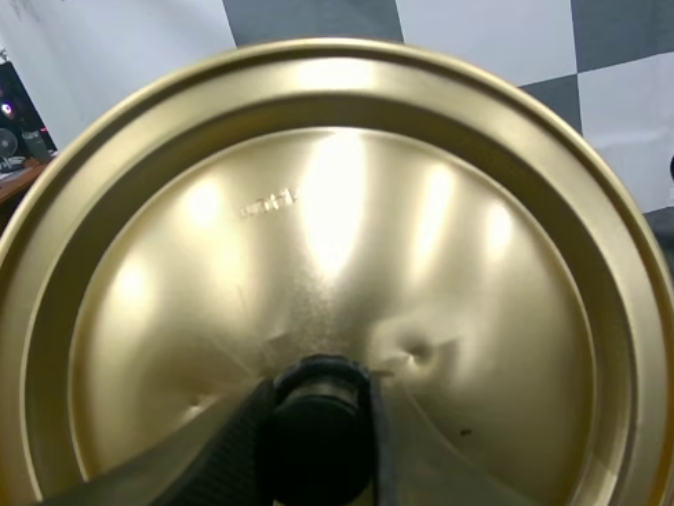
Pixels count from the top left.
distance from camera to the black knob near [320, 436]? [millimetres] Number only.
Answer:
110
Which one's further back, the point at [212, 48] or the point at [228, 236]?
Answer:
point at [212, 48]
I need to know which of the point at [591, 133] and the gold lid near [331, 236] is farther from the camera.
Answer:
point at [591, 133]
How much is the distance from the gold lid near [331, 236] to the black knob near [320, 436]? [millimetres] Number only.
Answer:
56
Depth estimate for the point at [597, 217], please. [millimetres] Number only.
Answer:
139
